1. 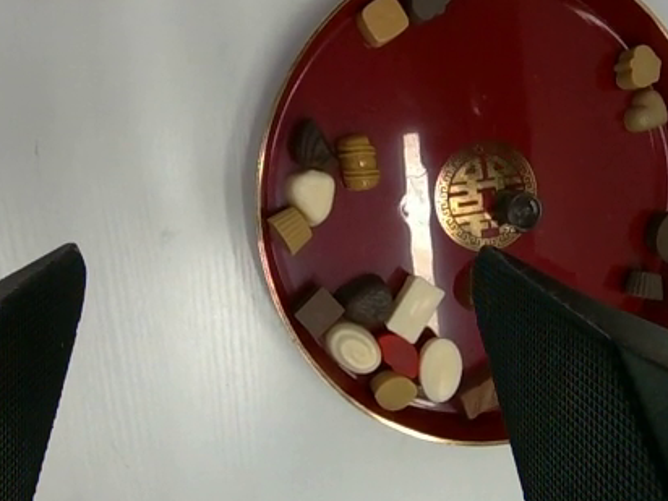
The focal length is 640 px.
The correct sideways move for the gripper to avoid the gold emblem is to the left.
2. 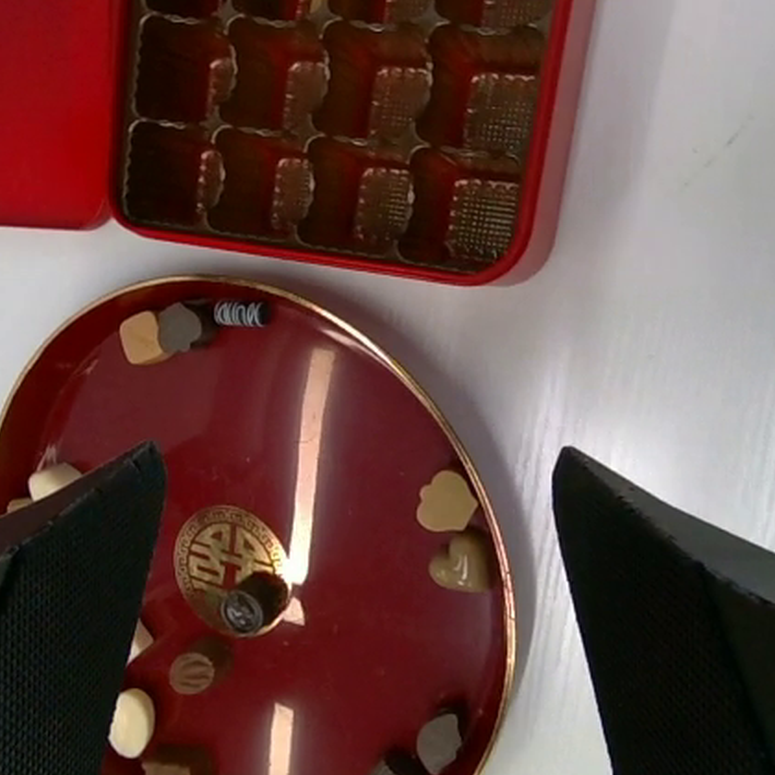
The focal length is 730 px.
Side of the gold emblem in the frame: left.
